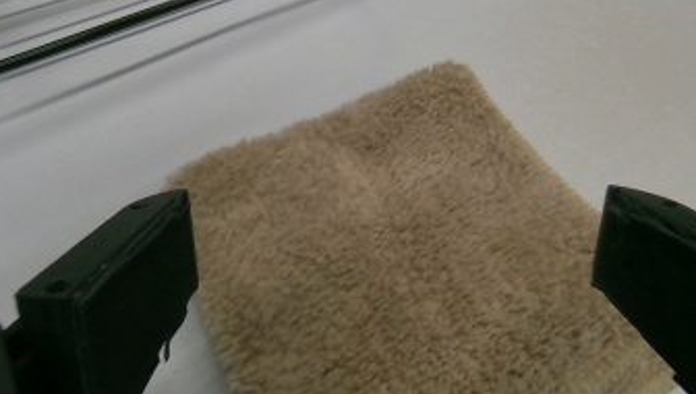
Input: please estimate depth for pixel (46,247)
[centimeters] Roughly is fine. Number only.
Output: 15
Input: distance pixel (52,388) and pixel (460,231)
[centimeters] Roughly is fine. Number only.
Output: 12
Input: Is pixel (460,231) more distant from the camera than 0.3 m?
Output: no
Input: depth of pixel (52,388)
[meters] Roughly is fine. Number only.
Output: 0.06
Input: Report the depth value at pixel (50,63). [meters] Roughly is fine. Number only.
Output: 0.19
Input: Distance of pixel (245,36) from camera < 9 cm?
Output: no
